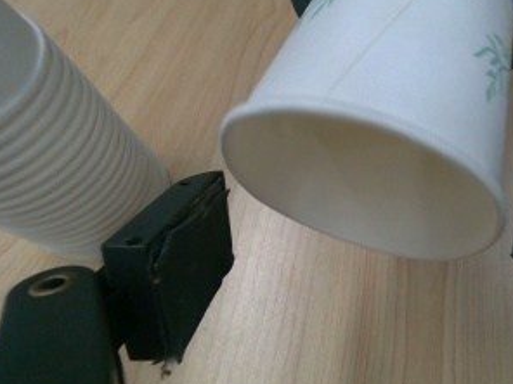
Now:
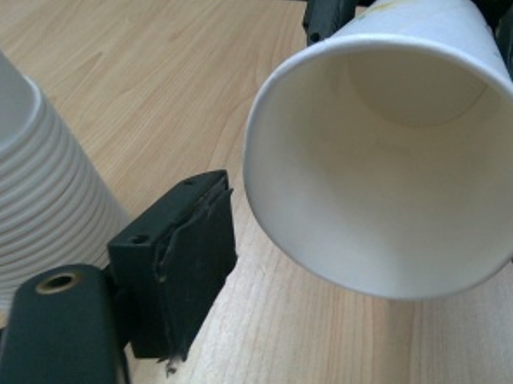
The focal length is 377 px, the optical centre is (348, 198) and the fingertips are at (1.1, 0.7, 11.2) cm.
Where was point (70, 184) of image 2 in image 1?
[92, 132]
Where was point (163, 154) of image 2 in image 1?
[184, 88]
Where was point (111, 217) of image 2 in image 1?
[139, 160]
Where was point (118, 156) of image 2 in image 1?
[139, 93]
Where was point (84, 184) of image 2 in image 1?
[106, 130]
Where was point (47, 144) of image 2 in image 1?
[61, 91]
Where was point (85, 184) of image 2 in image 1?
[108, 130]
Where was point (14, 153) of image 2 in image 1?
[28, 106]
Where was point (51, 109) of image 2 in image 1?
[57, 51]
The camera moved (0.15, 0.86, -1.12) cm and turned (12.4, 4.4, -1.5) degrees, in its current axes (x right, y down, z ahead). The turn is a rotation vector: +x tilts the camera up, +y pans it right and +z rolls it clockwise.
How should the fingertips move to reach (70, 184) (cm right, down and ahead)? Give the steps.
Same point in image 1: (92, 132)
Lens distortion: small
Without the rotation = (92, 132) rotated by (-12.4, -4.4, 1.5) degrees = (53, 206)
Shift in y = 206 - 184 = 22 px
Pixels from centre = 206 - 198 = 8 px
Depth = (focal length * move down - pixels from centre * move ahead) / shift = (377 * 0.86 - 8 * (-1.12)) / 22 = (324.22 - (-8.96)) / 22 = 333.18 / 22 = 15.1 cm
Right of the camera ~ -11.3 cm
Down from the camera ~ -0.6 cm
From the fingertips = (right, down, depth) - fingertips = (-11.3, -0.6, 15.1) - (1.1, 0.7, 11.2) = (-12.4, -1.3, 3.9) cm
Between the fingers? no
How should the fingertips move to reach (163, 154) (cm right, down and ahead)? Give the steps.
Same point in image 1: (184, 88)
Lens distortion: small, but the point shifts too little to triangulate reliably
Depth by eye ~ 26.9 cm
Right of the camera = (x - centre x) * depth / focal length = (163 - 348) * 26.9 / 377 = -13.2 cm
Down from the camera = (y - centre y) * depth / focal length = (154 - 198) * 26.9 / 377 = -3.1 cm
From the fingertips = (right, down, depth) - fingertips = (-13.2, -3.1, 26.9) - (1.1, 0.7, 11.2) = (-14.3, -3.8, 15.7) cm
Between the fingers? no
